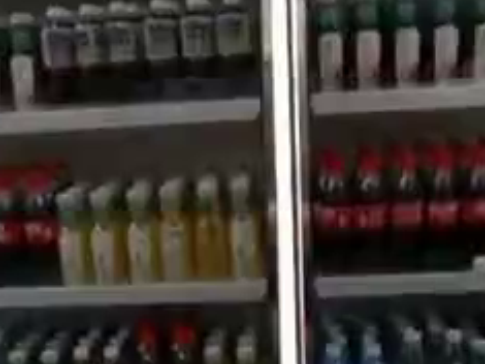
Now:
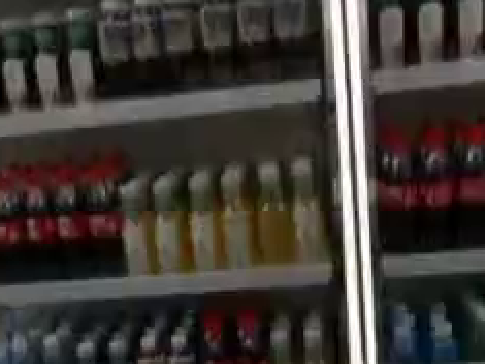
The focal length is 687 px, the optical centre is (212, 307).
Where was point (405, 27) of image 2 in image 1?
[344, 53]
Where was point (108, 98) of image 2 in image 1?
[48, 105]
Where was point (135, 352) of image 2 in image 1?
[67, 362]
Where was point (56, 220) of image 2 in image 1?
out of view
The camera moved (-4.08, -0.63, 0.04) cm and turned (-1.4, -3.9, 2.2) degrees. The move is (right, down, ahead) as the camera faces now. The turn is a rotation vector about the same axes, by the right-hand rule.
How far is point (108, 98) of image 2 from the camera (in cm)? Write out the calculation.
Same point in image 1: (48, 105)
Lens distortion: small
Without the rotation = (48, 105) rotated by (1.4, 3.9, -2.2) degrees = (88, 95)
Shift in x = 88 - 108 = -20 px
Pixels from centre = 88 - 212 = -124 px
Depth = (focal length × move right - pixels from centre × move ahead) / shift = (687 × (-4.08) - (-124) × 0.04) / (-20) = (-2802.96 - (-4.96)) / (-20) = -2798 / (-20) = 139.9 cm
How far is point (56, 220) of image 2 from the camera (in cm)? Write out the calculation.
Same point in image 1: out of view, so can't triangulate
Depth by eye ≈ 145.3 cm
